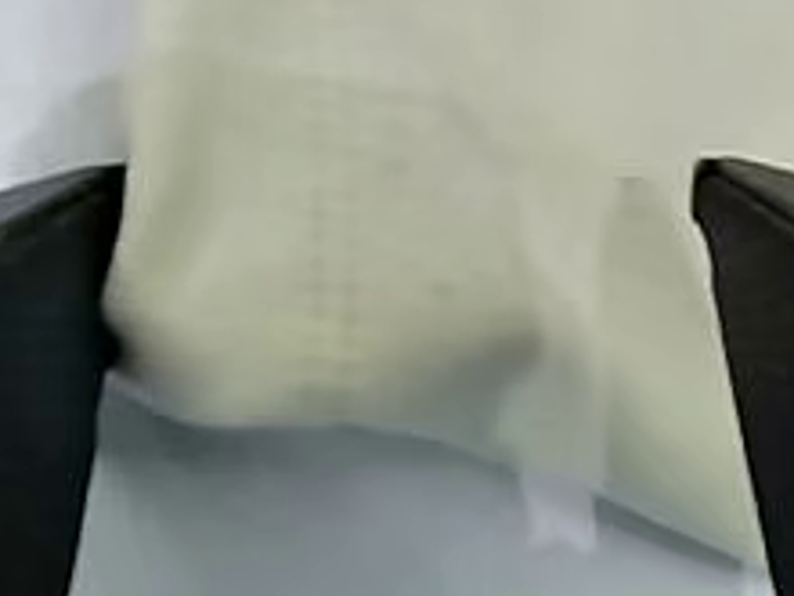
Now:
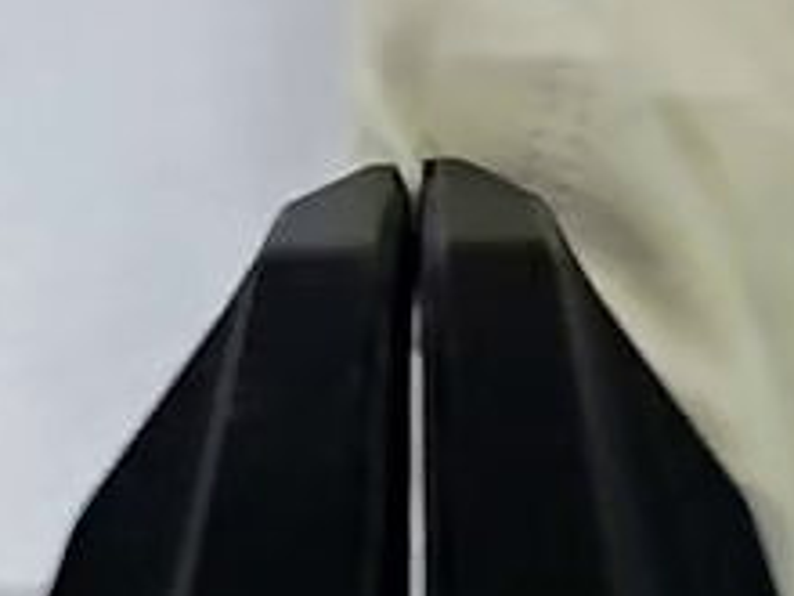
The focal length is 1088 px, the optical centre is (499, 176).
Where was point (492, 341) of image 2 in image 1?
on the gripper
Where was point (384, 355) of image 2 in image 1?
on the gripper
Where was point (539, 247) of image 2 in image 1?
on the gripper
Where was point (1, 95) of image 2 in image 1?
out of view
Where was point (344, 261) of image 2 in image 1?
on the gripper
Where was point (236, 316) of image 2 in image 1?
on the gripper
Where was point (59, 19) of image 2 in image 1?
out of view
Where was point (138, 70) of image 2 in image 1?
out of view
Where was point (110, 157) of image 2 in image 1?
out of view
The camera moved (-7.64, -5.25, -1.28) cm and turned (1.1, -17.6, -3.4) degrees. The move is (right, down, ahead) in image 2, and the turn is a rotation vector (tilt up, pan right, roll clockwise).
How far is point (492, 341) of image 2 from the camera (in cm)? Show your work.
Match in image 1: it moves with the camera, so can't triangulate
Depth ≈ 6.9 cm
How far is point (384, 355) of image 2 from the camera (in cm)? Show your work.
Match in image 1: it moves with the camera, so can't triangulate
Depth ≈ 6.8 cm
